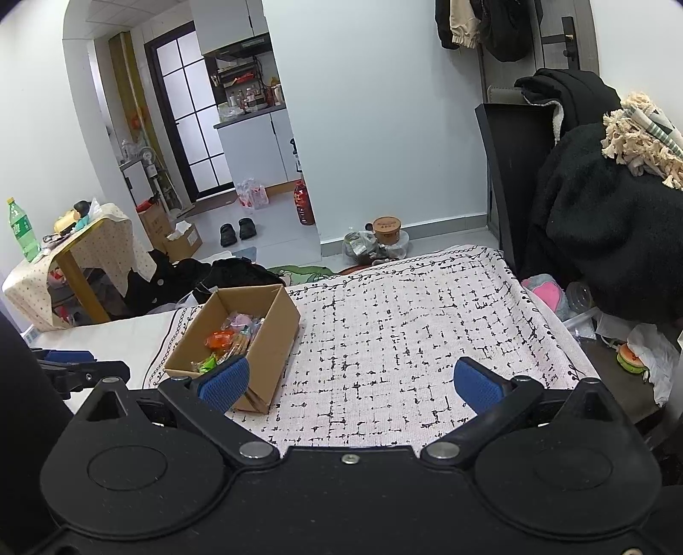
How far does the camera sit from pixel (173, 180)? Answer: About 295cm from the camera.
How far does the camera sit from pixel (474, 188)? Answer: About 156cm from the camera.
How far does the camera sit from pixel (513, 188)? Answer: About 49cm from the camera.
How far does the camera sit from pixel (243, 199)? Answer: About 258cm from the camera.
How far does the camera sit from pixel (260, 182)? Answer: About 267cm from the camera.
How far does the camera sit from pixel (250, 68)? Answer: About 242cm from the camera.
